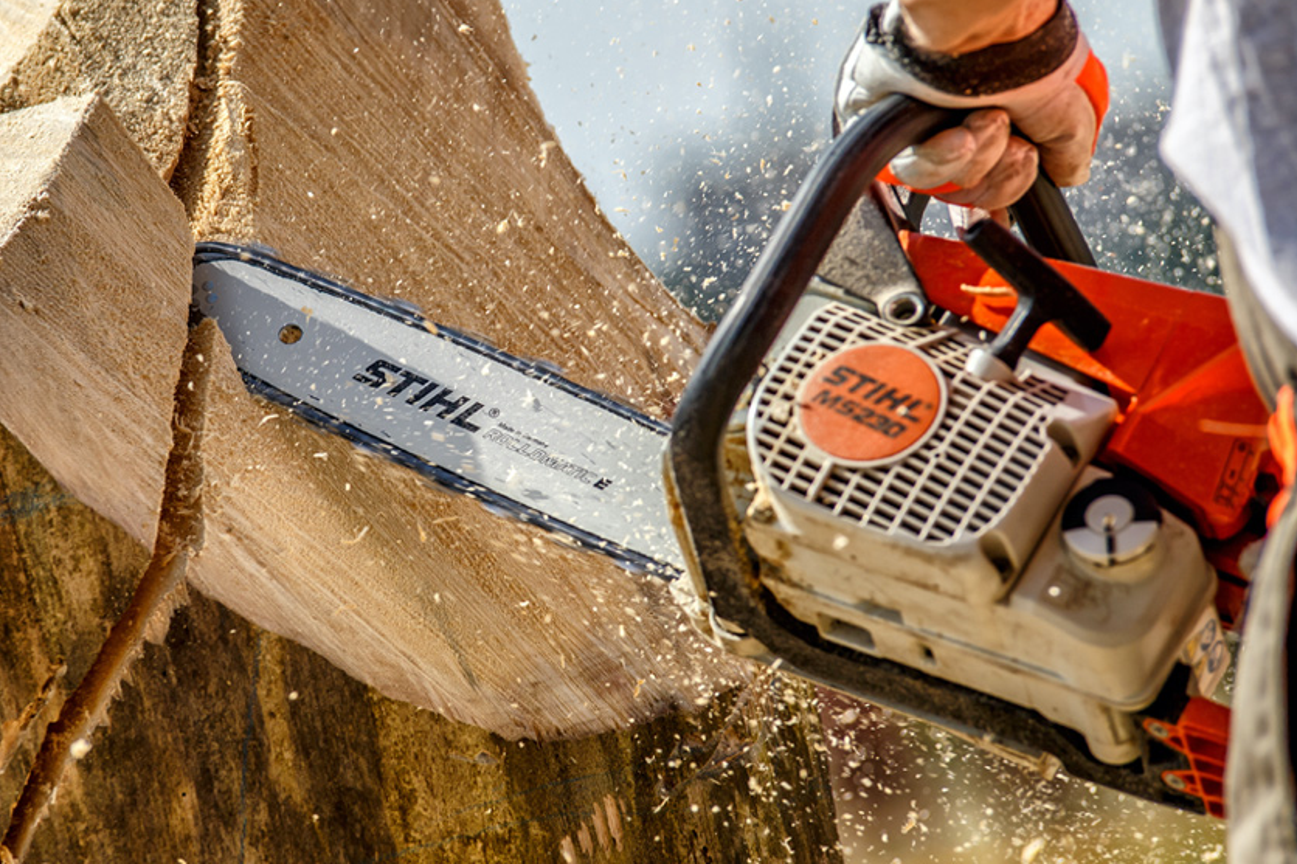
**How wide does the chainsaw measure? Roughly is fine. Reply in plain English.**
About 24 centimeters, judging by the image.

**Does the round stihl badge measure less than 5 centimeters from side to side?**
No.

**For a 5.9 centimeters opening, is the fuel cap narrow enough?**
Yes.

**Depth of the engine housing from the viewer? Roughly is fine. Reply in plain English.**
The depth is 64 centimeters.

